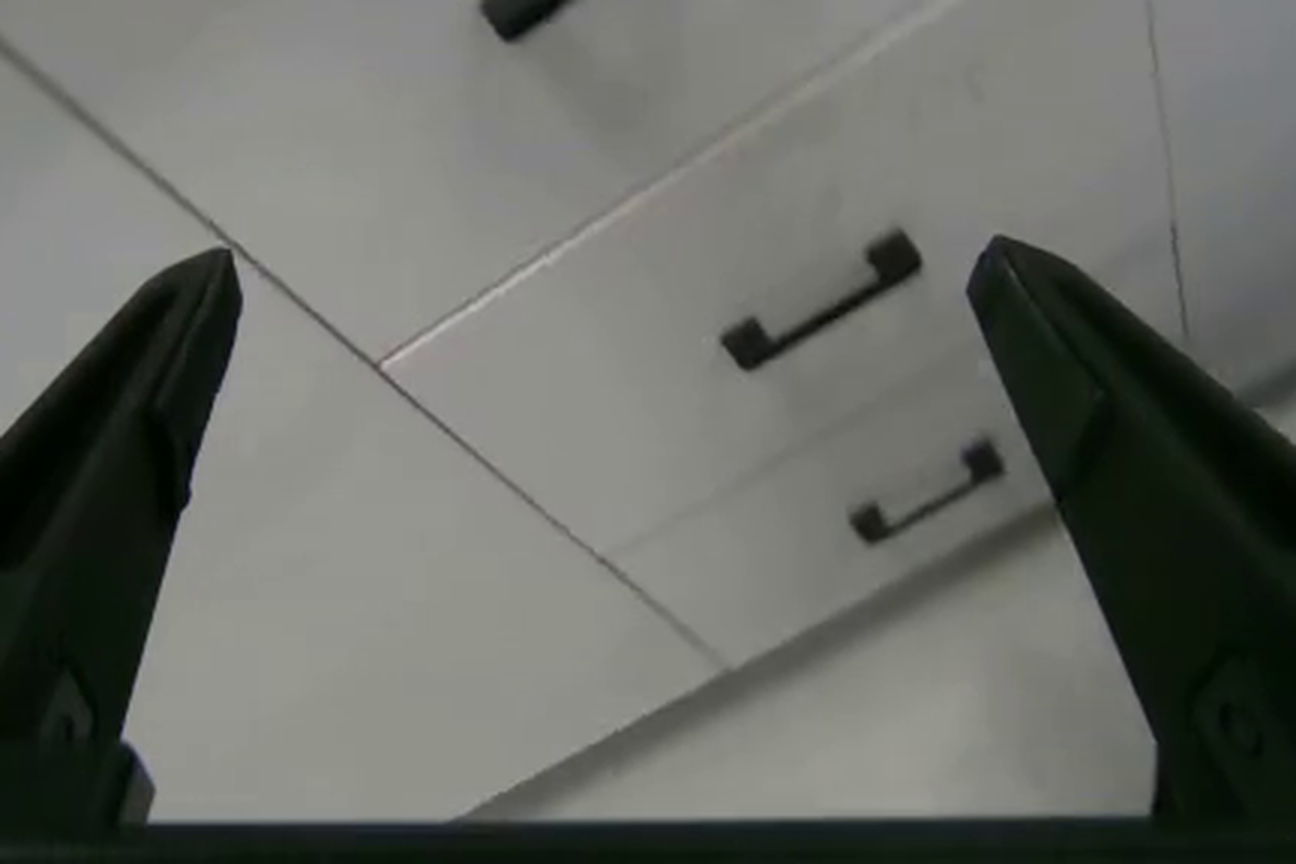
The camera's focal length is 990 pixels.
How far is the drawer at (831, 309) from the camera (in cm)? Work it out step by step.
True size ≈ 33.4 cm
Endpoints: (539, 501), (1154, 99)
Apparent size = √((1154 − 539)² + (501 − 99)²) = 735 px
Distance = focal length × true size ÷ apparent size = 990 × 33.4 ÷ 735 = 45.0 cm
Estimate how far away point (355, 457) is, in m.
0.464
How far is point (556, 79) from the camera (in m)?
0.370
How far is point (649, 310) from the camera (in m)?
0.440
